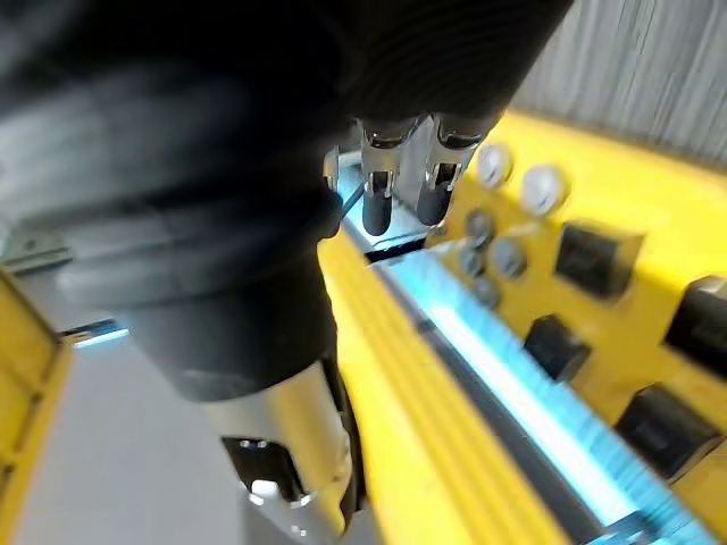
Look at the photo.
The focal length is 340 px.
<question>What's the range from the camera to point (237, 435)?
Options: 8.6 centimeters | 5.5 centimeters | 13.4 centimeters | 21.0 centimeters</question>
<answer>8.6 centimeters</answer>
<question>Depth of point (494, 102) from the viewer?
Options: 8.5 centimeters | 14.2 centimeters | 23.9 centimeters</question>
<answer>8.5 centimeters</answer>
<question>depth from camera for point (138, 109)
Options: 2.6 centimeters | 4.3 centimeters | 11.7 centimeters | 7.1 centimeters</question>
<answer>4.3 centimeters</answer>
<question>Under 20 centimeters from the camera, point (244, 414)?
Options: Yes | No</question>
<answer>Yes</answer>
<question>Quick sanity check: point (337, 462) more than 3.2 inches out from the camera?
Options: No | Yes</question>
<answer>Yes</answer>
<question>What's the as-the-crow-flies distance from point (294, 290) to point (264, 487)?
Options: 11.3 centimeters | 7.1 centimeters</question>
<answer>7.1 centimeters</answer>
